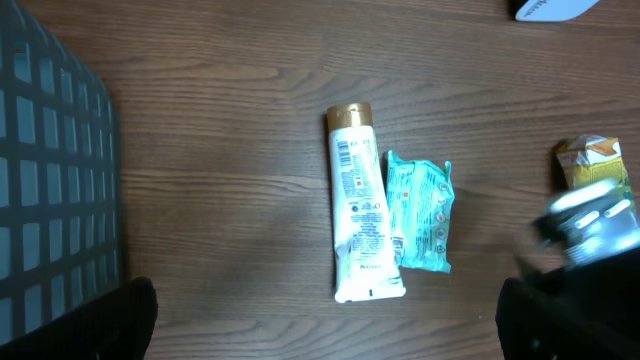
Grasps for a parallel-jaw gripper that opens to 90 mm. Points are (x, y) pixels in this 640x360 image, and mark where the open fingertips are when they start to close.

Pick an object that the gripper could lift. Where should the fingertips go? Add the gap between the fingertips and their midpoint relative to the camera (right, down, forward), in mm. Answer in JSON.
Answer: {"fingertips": [[323, 206], [388, 199]], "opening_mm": 75, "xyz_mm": [39, 24, 361]}

